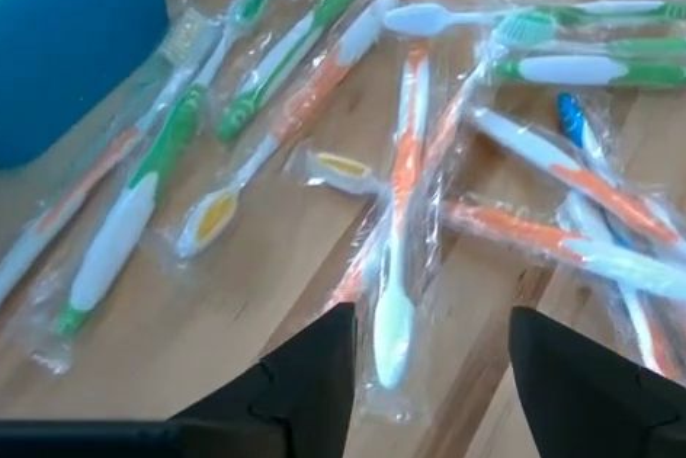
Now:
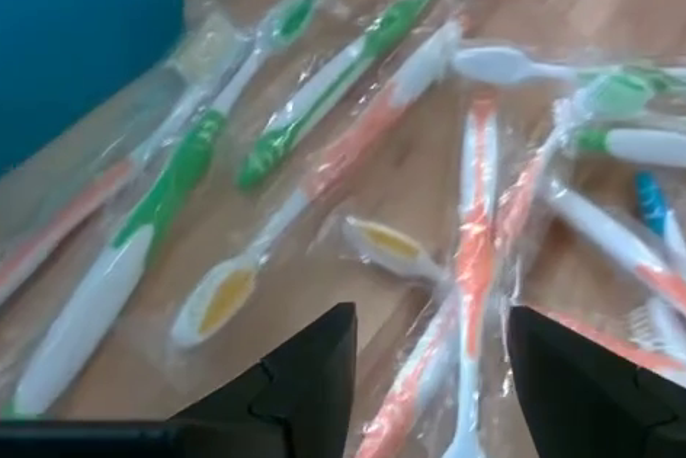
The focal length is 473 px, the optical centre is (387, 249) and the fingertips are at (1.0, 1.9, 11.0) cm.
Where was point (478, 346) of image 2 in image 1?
[407, 231]
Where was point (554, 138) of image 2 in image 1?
[475, 72]
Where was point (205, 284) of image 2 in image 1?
[199, 209]
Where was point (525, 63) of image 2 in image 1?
[444, 14]
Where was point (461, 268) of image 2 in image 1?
[396, 180]
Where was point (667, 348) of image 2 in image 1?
[582, 228]
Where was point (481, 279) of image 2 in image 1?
[413, 187]
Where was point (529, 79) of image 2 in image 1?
[450, 27]
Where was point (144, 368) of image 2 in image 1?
[161, 273]
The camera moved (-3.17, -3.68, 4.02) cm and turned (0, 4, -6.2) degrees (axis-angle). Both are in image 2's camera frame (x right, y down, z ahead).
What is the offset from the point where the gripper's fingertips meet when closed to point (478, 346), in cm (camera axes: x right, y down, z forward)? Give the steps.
In image 1: (407, 231)
Lens distortion: small
Corrected for the turn = (407, 231) rotated by (0, -4, 6.2) degrees = (376, 231)
Disparity in y = 231 − 346 = -115 px
Pixels from centre = 231 − 249 = -18 px
Depth = (focal length × move down − pixels from centre × move ahead) / disparity = (473 × (-3.68) − (-18) × 4.02) / (-115) = (-1740.64 − (-72.36)) / (-115) = -1668.28 / (-115) = 14.5 cm
Right of the camera = (x − centre x) × depth / focal length = (478 − 387) × 14.5 / 473 = 2.8 cm
Down from the camera = (y − centre y) × depth / focal length = (346 − 249) × 14.5 / 473 = 3.0 cm
Offset = (right, down, depth) − fingertips = (2.8, 3.0, 14.5) − (1.0, 1.9, 11.0) = (1.8, 1.1, 3.5) cm
Would the fingertips close on that exact spot? no
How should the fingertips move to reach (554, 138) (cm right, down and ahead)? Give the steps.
In image 1: (475, 72)
Lens distortion: small
Corrected for the turn = (475, 72) rotated by (0, -4, 6.2) degrees = (460, 83)
Disparity in x = 460 − 554 = -94 px
Pixels from centre = 460 − 387 = 73 px
Depth = (focal length × move right − pixels from centre × move ahead) / disparity = (473 × (-3.17) − 73 × 4.02) / (-94) = (-1499.41 − 293.46) / (-94) = -1792.87 / (-94) = 19.1 cm
Right of the camera = (x − centre x) × depth / focal length = (554 − 387) × 19.1 / 473 = 6.7 cm
Down from the camera = (y − centre y) × depth / focal length = (138 − 249) × 19.1 / 473 = -4.5 cm
Offset = (right, down, depth) − fingertips = (6.7, -4.5, 19.1) − (1.0, 1.9, 11.0) = (5.7, -6.4, 8.1) cm
Would the fingertips close on that exact spot? no
